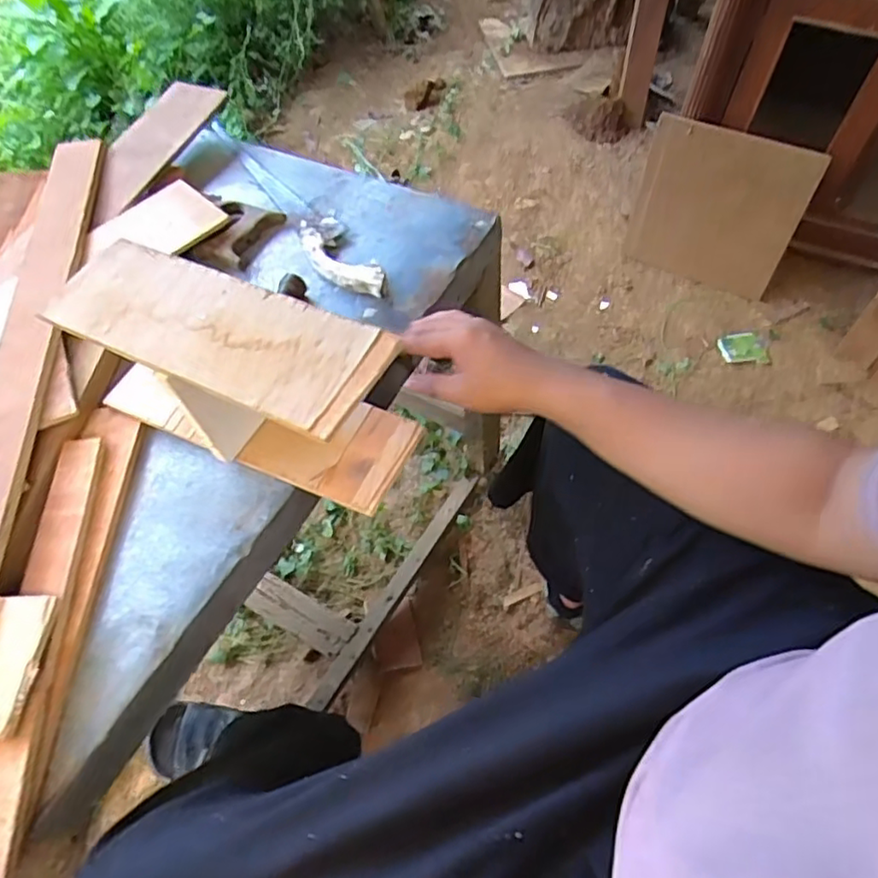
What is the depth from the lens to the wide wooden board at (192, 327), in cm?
51.4
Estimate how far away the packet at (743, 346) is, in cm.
136.9
